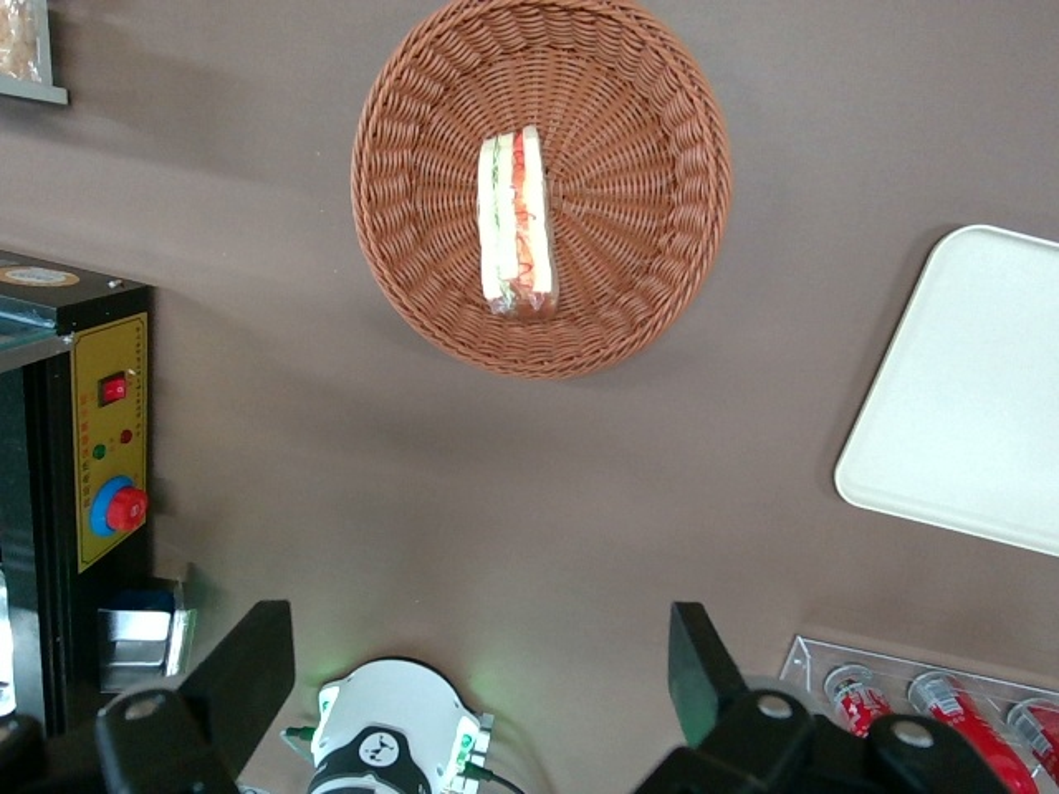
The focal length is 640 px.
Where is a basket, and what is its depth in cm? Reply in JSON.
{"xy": [616, 95], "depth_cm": 50.5}
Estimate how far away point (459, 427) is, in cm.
62.3
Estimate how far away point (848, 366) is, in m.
0.57
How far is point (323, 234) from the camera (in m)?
0.57
